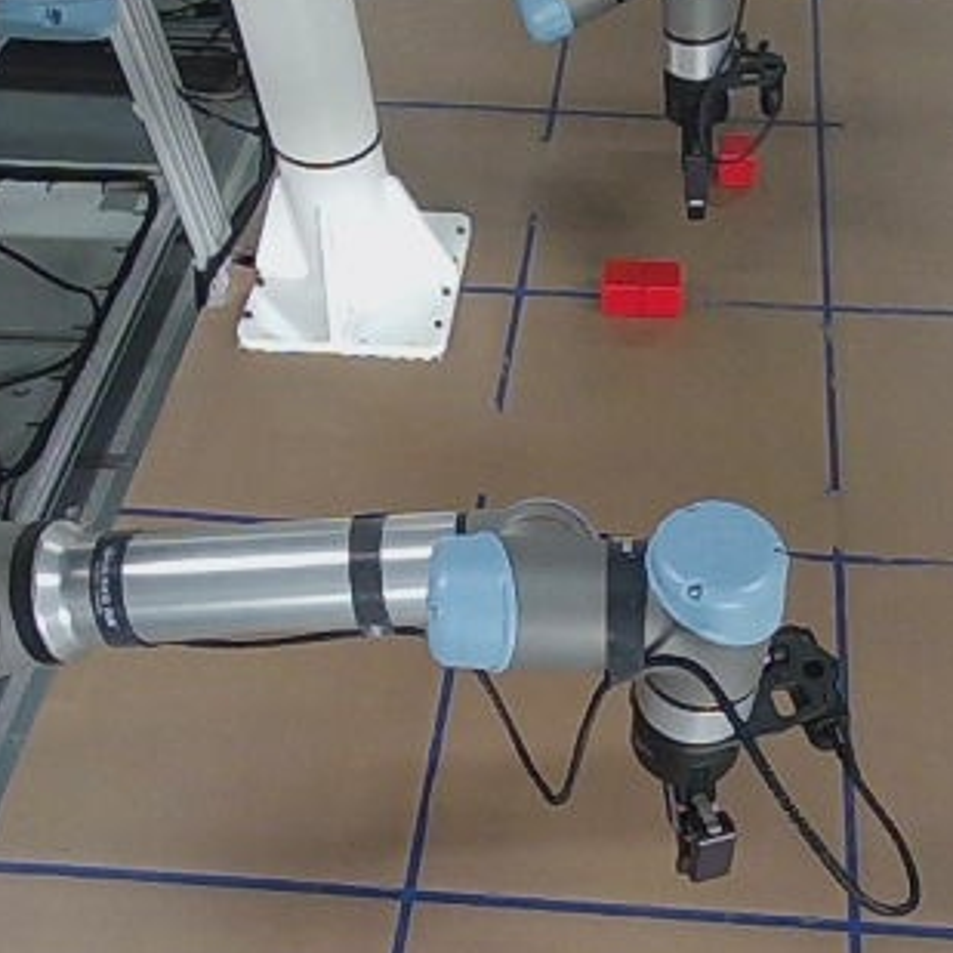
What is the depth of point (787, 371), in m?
1.403
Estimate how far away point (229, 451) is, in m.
1.326
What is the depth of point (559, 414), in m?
1.362
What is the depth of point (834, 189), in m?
1.619
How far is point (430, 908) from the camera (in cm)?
101.7
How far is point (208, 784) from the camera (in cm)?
108.8
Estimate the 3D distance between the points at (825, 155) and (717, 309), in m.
0.369
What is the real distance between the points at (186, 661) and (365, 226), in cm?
55.6
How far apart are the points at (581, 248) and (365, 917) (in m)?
0.931
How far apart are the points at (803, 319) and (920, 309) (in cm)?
15.6
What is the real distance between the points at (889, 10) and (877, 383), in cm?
86.7
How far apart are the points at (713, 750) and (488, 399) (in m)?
0.762
